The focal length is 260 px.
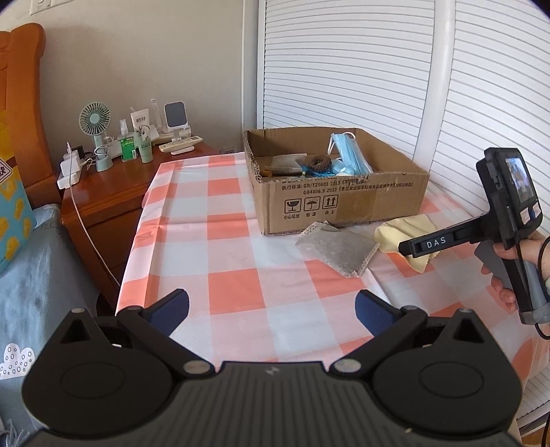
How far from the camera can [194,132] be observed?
95.0cm

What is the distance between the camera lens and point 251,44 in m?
0.856

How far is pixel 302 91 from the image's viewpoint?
768 millimetres

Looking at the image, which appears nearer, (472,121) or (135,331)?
(135,331)

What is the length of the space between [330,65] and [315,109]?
16.0 cm

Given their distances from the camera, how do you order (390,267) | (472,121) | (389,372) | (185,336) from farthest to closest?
(472,121), (390,267), (185,336), (389,372)

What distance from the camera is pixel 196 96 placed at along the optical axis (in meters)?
0.876

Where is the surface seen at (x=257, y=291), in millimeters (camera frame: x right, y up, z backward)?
(-14, -60, -250)

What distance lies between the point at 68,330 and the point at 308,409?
8.1cm

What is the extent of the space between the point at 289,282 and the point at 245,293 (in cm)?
4.7

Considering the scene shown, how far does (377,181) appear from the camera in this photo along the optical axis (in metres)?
0.292

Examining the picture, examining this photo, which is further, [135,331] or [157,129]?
[157,129]

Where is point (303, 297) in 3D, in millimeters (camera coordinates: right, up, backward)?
(30, -65, -245)

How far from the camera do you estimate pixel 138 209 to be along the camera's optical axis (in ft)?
1.770

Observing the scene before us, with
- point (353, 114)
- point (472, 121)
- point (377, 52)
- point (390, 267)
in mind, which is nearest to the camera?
point (390, 267)

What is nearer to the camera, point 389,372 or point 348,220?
point 389,372

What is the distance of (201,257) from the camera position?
0.285 meters

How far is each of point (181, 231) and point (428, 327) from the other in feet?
0.982

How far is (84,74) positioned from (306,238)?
3.062 feet

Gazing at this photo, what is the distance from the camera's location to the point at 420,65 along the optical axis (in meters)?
0.411

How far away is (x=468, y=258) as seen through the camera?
0.915 ft

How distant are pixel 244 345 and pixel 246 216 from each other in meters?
0.185

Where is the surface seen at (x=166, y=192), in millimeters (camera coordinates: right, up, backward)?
(-172, 63, -392)
